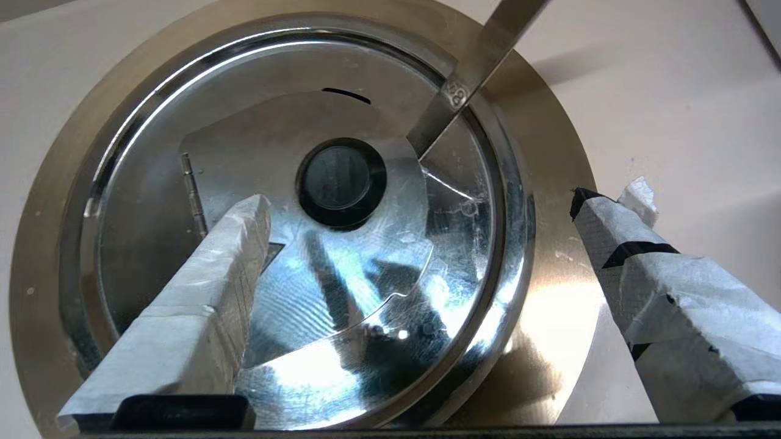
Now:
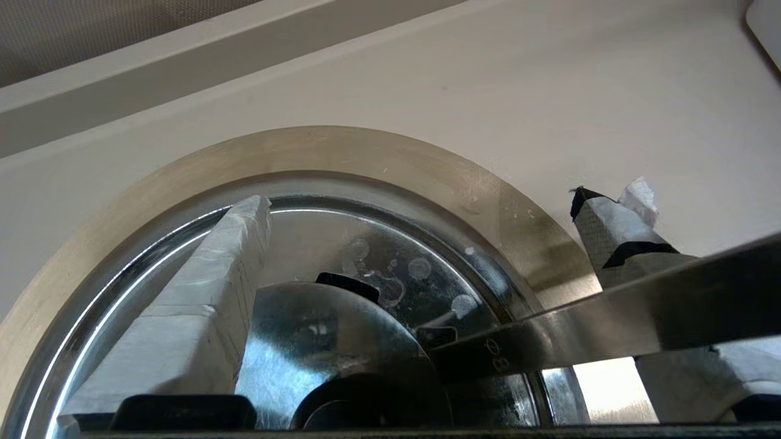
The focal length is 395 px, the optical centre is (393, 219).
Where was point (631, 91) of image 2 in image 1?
out of view
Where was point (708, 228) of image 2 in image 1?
[638, 64]
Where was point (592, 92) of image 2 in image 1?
out of view
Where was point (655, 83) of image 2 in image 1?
out of view
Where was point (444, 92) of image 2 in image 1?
out of view
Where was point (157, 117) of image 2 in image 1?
out of view
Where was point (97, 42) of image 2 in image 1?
out of view
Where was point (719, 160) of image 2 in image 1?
[651, 18]
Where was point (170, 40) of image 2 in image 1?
out of view
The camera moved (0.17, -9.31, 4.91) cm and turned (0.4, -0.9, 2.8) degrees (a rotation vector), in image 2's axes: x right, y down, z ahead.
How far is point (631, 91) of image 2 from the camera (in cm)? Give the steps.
Same point in image 1: out of view, so can't triangulate
Estimated depth ≈ 18.4 cm
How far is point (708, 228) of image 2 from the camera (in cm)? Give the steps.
Same point in image 1: (638, 64)
Lens distortion: small
With the camera's turn undone = (638, 64) rotated by (-0.4, 0.9, -2.8) degrees = (638, 54)
Shift in y = 54 - 228 = -174 px
Pixels from centre = 54 - 219 = -165 px
Depth = (focal length × move down - pixels from centre × move ahead) / shift = (395 × (-9.31) - (-165) × 4.91) / (-174) = (-3677.45 - (-810.15)) / (-174) = -2867.3 / (-174) = 16.5 cm
